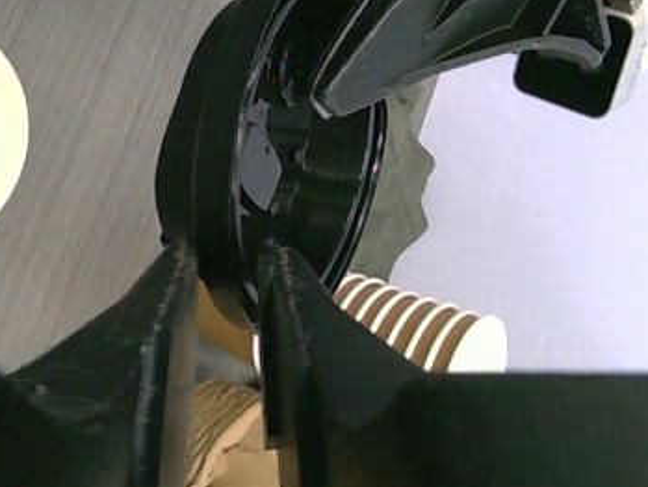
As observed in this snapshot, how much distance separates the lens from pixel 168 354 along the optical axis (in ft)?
0.29

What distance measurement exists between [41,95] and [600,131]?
1.950 feet

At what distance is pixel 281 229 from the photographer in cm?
19.1

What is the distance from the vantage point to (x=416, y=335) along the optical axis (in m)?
0.43

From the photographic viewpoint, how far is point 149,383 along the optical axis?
7.8 centimetres

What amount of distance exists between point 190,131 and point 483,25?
10.3 cm

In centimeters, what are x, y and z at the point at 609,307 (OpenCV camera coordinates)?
(27.0, 5.9, 73.2)

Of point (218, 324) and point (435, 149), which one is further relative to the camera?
point (435, 149)

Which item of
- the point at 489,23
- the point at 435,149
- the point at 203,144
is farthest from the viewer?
the point at 435,149

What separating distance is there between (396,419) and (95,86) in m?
0.42

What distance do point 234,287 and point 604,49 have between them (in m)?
0.16

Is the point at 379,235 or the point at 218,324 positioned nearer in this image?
the point at 218,324

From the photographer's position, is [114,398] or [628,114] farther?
[628,114]

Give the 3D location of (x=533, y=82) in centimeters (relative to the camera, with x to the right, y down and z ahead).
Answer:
(8.4, -6.5, 29.7)

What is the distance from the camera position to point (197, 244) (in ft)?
0.46

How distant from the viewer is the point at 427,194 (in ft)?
2.73

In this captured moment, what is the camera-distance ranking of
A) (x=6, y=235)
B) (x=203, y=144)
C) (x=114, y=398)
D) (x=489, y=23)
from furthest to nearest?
(x=6, y=235), (x=489, y=23), (x=203, y=144), (x=114, y=398)

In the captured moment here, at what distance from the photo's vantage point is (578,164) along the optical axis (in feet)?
2.56

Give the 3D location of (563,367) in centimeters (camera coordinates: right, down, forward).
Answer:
(22.6, 11.6, 73.4)

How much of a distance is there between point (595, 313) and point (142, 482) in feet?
2.39

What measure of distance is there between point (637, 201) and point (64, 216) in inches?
22.29

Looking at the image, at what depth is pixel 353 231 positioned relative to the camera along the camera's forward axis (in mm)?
200

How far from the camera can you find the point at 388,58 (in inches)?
7.18
